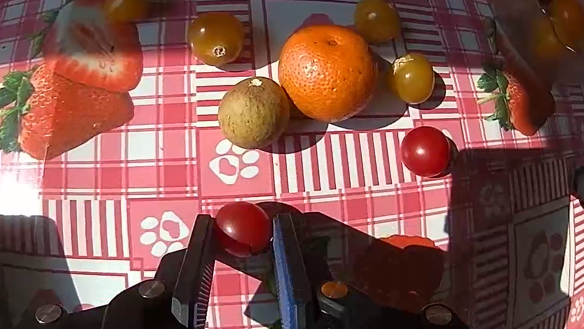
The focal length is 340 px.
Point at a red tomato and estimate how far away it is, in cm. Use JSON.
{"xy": [243, 228], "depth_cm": 11.4}
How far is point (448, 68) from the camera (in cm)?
15.4
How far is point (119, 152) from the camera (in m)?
0.134
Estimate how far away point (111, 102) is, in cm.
13.9
